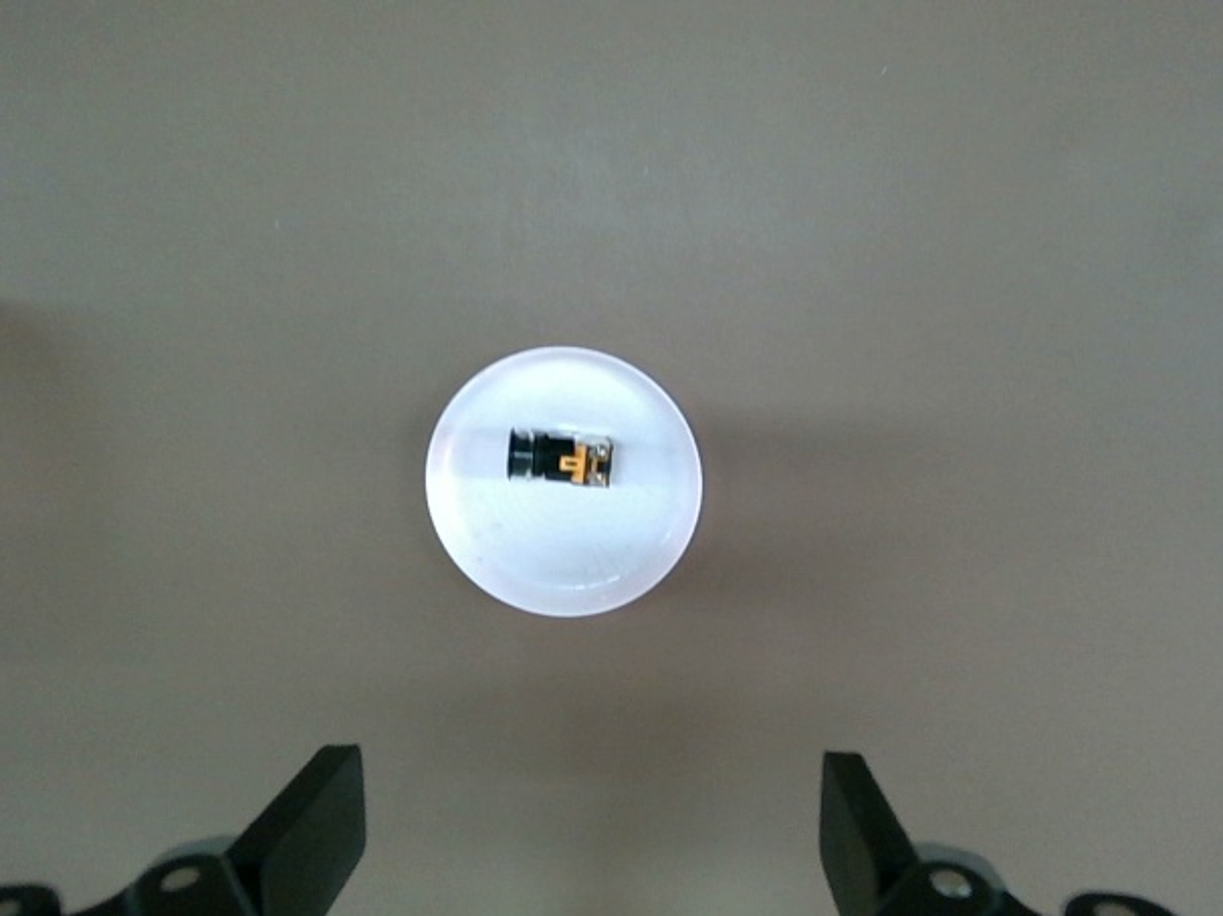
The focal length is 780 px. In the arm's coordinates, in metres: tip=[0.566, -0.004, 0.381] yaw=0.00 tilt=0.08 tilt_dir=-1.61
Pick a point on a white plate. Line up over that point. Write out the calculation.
White plate: pixel (549, 545)
Going straight down, the gripper lands at: (630, 466)
Gap right in the picture ≈ -0.058 m
Gap up in the picture ≈ -0.056 m
Picture right, in the arm's axes = (cos(yaw), sin(yaw)) = (cos(0.00), sin(0.00)) = (1.000, 0.000)
Picture up, in the arm's axes = (-sin(yaw), cos(yaw)) = (0.000, 1.000)
Move = gap right × picture right + gap up × picture up = -0.058 × (1.000, 0.000) + (-0.056) × (0.000, 1.000) = (-0.058, -0.056) m
Goal = tip + move = (0.566, -0.004) + (-0.058, -0.056) = (0.508, -0.060) m
Length of the move = √((-0.058)² + (-0.056)²) = 0.081 m
Lined up to begin with (within 0.02 m)? 0.081 ≥ 0.02, so no
